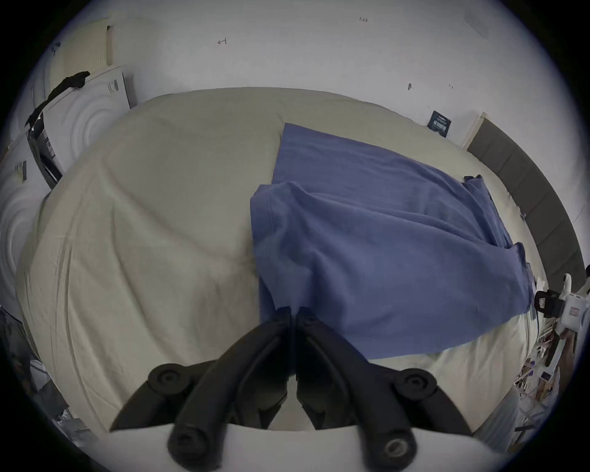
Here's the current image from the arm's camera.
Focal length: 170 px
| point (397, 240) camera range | 0.151 m |
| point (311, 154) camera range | 0.221 m |
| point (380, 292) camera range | 0.130 m |
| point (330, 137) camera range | 0.256 m |
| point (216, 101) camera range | 0.393 m |
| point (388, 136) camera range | 0.352 m |
